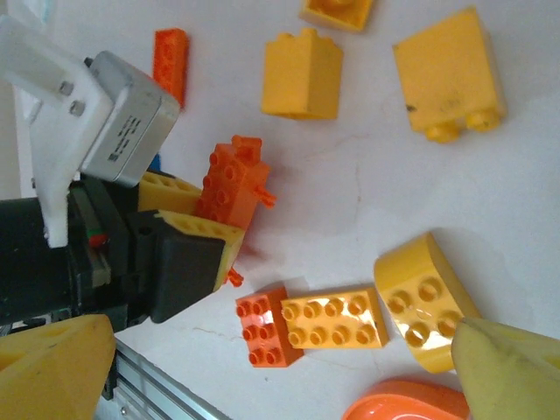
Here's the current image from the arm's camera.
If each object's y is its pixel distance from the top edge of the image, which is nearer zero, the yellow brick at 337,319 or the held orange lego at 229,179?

the held orange lego

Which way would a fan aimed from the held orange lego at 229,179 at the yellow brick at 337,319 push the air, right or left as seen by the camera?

right

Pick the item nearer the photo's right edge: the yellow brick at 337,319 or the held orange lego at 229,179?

the yellow brick

